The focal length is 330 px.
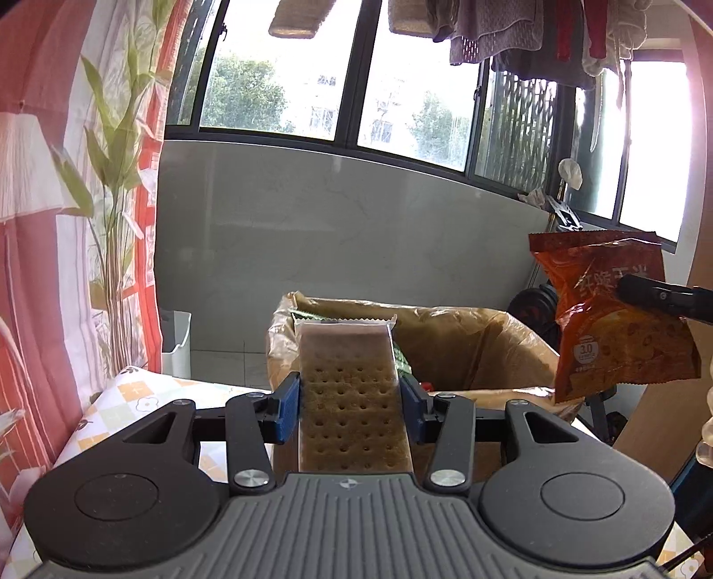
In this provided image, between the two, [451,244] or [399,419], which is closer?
[399,419]

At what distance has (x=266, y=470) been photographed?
6.3 cm

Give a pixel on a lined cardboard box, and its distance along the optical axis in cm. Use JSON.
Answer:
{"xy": [490, 338], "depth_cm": 43.5}

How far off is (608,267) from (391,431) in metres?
0.200

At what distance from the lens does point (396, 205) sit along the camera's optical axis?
61.44 inches

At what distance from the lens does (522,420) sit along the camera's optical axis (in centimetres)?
8.1

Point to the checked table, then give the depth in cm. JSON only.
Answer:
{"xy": [134, 392], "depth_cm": 46.9}

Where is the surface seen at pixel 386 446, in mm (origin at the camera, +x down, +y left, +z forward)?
(54, -14, 117)

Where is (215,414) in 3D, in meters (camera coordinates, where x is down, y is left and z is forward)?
(0.034, 0.040, 0.091)

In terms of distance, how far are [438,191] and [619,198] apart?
3.930ft

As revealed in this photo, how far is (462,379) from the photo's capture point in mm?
452

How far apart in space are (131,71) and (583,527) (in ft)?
2.335

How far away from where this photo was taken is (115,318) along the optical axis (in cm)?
54.2

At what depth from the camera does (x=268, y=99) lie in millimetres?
1340

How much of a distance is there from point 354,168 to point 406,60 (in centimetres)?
73.9

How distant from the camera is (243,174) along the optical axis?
1314 millimetres

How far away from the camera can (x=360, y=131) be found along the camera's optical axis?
1.524 meters

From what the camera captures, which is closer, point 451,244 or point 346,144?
point 346,144

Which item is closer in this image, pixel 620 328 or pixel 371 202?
pixel 620 328
